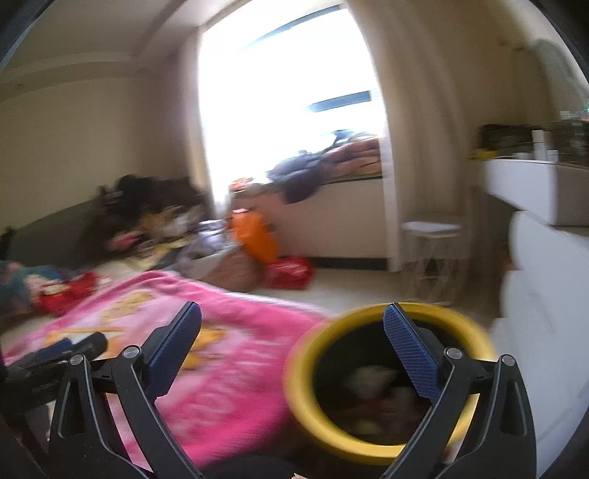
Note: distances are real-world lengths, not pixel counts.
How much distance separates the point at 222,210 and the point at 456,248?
1775 millimetres

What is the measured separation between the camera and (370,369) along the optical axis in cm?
32.6

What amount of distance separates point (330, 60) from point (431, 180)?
1.692 m

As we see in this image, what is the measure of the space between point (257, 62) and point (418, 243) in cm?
266.5

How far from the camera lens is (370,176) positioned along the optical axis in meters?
1.320

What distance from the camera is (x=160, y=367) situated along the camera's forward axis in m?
0.065

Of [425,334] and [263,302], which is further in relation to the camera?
[263,302]

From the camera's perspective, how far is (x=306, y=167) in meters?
1.517

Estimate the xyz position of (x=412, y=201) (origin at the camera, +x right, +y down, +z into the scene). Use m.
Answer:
(0.670, -0.226, 1.125)

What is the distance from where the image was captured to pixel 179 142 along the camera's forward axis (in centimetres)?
227.8

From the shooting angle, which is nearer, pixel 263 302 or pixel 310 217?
pixel 263 302

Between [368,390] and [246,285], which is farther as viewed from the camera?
[246,285]

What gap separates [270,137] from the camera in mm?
2345

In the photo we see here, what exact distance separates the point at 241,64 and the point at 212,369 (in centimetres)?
316.8

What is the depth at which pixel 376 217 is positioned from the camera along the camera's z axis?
54.86 inches

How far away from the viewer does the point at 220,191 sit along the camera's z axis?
1.892 metres

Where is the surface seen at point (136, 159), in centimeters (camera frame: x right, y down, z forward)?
(-183.5, -96.1, 205.2)
